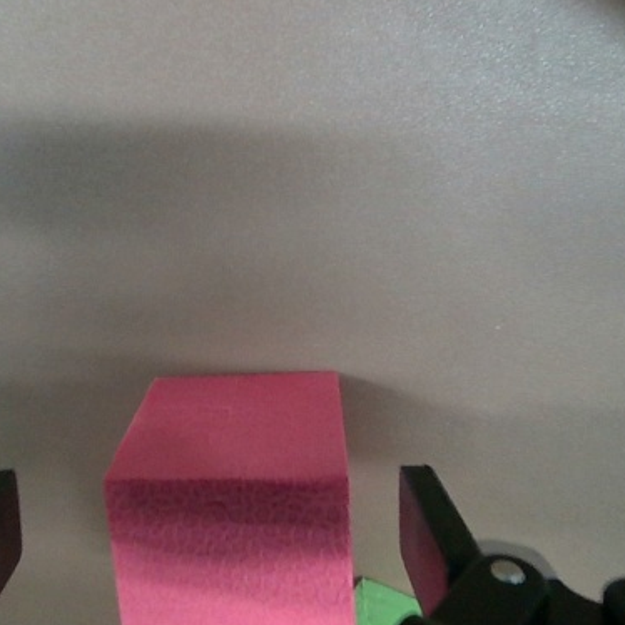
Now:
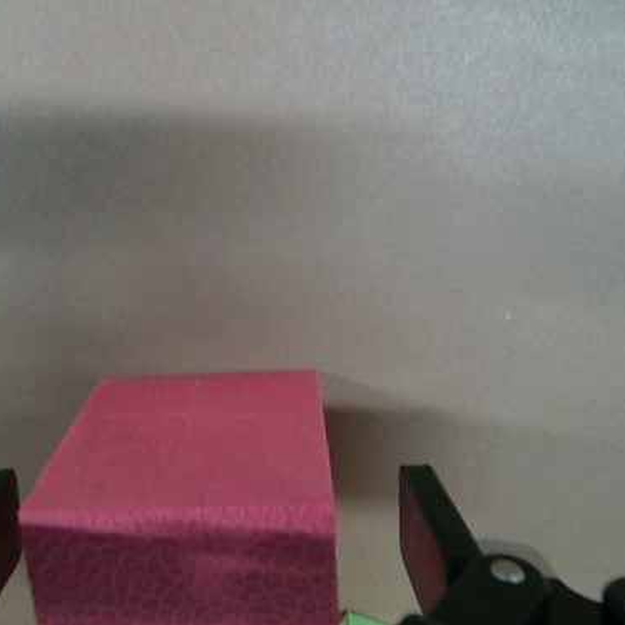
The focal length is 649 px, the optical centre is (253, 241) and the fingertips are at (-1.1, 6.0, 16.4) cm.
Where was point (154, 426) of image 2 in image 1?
[203, 415]
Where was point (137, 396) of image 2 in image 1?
[188, 391]
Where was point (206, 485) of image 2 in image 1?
[247, 461]
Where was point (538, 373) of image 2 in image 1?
[526, 375]
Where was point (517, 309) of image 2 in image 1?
[505, 322]
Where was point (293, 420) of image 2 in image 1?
[316, 413]
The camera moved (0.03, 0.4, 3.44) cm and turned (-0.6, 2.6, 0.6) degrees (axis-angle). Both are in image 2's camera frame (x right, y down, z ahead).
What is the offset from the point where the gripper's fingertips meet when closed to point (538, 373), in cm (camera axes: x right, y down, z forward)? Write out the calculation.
Match in image 1: (526, 375)
Lens distortion: small
Without the rotation = (526, 375) rotated by (0.6, -2.6, -0.6) degrees = (493, 363)
Parallax in x = 493 − 538 = -45 px
Pixels from centre = 493 − 253 = 240 px
Depth = (focal length × move right − pixels from centre × move ahead) / parallax = (649 × 0.03 − 240 × 3.44) / (-45) = (19.47 − 825.6) / (-45) = -806.13 / (-45) = 17.9 cm
Right of the camera = (x − centre x) × depth / focal length = (538 − 253) × 17.9 / 649 = 7.9 cm
Down from the camera = (y − centre y) × depth / focal length = (373 − 241) × 17.9 / 649 = 3.6 cm
From the fingertips = (right, down, depth) − fingertips = (7.9, 3.6, 17.9) − (-1.1, 6.0, 16.4) = (9.0, -2.4, 1.5) cm
Between the fingers? no
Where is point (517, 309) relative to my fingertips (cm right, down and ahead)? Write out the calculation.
Match in image 1: (505, 322)
Lens distortion: small
Without the rotation = (505, 322) rotated by (0.6, -2.6, -0.6) degrees = (472, 311)
Parallax in x = 472 − 517 = -45 px
Pixels from centre = 472 − 253 = 219 px
Depth = (focal length × move right − pixels from centre × move ahead) / parallax = (649 × 0.03 − 219 × 3.44) / (-45) = (19.47 − 753.36) / (-45) = -733.89 / (-45) = 16.3 cm
Right of the camera = (x − centre x) × depth / focal length = (517 − 253) × 16.3 / 649 = 6.6 cm
Down from the camera = (y − centre y) × depth / focal length = (309 − 241) × 16.3 / 649 = 1.7 cm
From the fingertips = (right, down, depth) − fingertips = (6.6, 1.7, 16.3) − (-1.1, 6.0, 16.4) = (7.7, -4.3, -0.1) cm
Between the fingers? no
